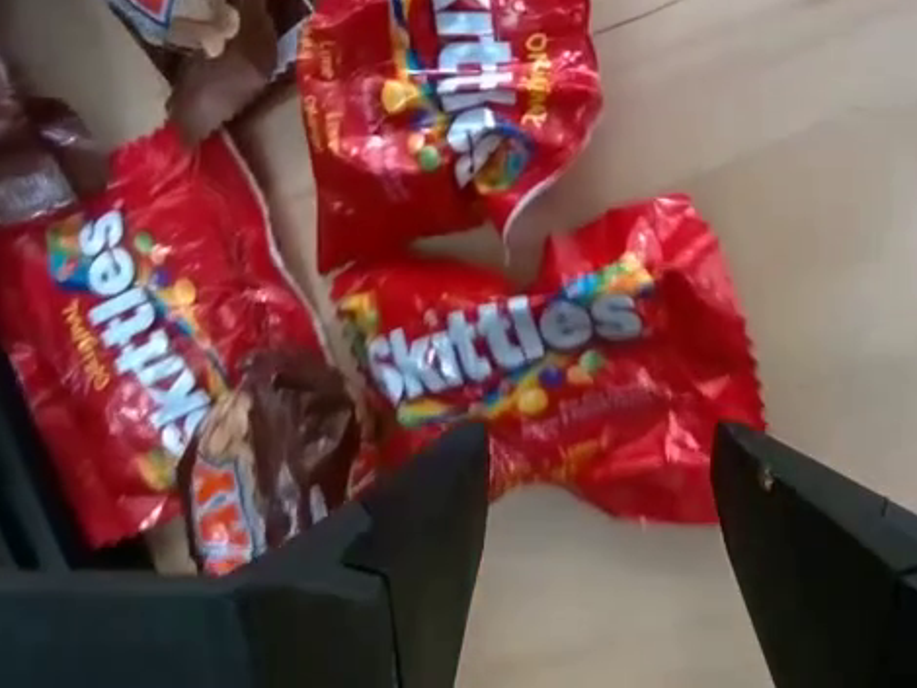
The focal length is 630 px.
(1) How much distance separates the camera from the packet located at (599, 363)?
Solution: about 0.12 metres
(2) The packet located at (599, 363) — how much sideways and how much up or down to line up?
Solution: 0.00 metres left, then 0.01 metres up
